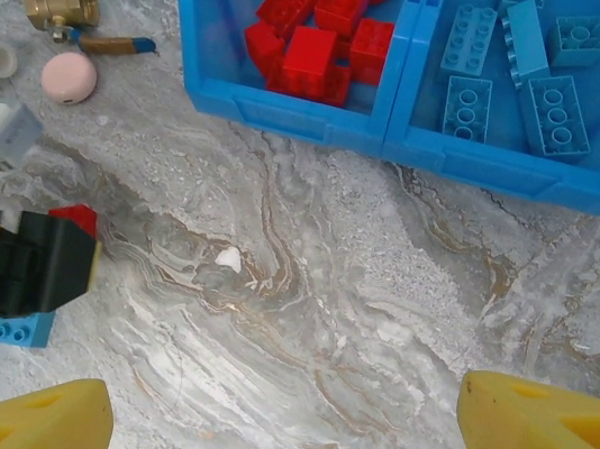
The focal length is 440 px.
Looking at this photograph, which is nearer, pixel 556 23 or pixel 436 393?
pixel 436 393

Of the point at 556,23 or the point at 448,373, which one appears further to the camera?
the point at 556,23

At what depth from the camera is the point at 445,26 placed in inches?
14.92

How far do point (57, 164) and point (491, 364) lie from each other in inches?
15.09

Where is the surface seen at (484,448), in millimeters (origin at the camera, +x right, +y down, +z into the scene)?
(35, 43, 85)

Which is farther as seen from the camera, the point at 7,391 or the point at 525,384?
the point at 7,391

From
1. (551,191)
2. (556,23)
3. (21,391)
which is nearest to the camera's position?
(551,191)

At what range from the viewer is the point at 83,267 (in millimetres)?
283

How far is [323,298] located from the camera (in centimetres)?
32.6

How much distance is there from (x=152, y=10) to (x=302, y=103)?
22.1 cm

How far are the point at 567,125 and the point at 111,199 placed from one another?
35.9 centimetres

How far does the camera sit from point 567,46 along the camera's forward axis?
1.149 feet

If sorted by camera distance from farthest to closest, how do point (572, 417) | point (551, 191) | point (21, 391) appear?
1. point (21, 391)
2. point (551, 191)
3. point (572, 417)

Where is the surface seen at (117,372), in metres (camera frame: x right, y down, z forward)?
(-0.136, 0.110, 0.319)

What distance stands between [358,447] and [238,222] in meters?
0.184

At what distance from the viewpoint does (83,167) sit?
374 millimetres

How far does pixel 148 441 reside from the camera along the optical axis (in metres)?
0.303

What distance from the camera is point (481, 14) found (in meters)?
0.361

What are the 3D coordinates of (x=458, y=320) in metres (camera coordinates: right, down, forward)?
(0.112, 0.068, 0.314)

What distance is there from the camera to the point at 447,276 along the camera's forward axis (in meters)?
0.324

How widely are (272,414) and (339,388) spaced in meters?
0.050

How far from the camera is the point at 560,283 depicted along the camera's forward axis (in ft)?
1.040

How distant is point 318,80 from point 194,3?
0.099m
